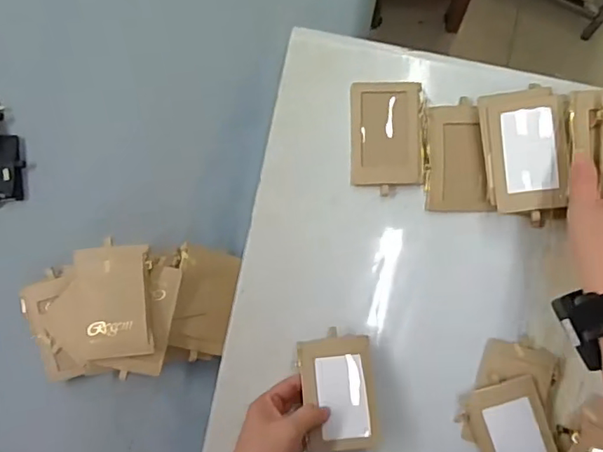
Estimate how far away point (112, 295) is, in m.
0.53
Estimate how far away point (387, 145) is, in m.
0.58
